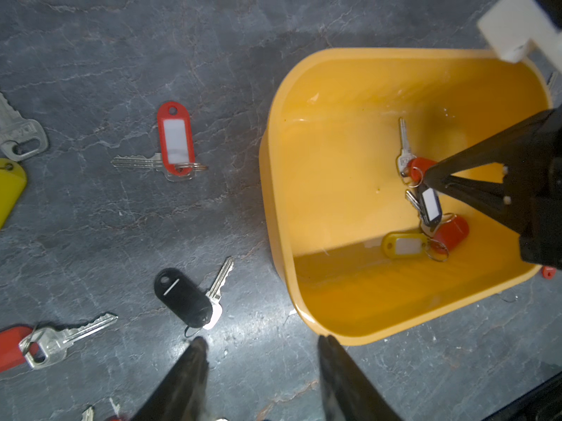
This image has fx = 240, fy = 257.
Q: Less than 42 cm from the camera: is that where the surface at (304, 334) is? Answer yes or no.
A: Yes.
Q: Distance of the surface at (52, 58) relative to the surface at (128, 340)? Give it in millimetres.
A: 181 mm.
